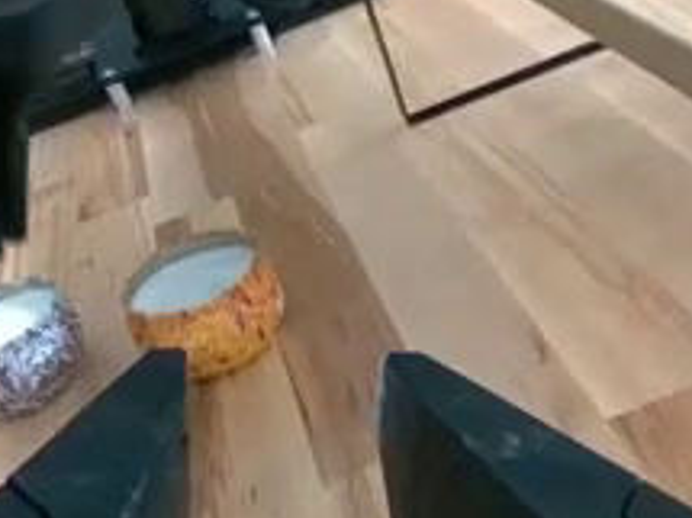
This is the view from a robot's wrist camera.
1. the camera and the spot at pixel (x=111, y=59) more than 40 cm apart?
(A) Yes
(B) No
A
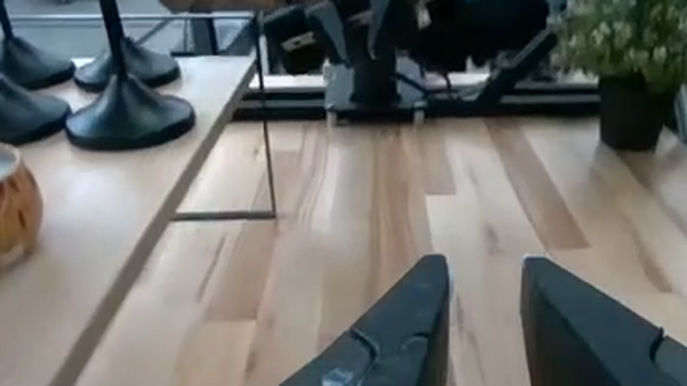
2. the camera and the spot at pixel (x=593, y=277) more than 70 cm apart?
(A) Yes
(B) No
B
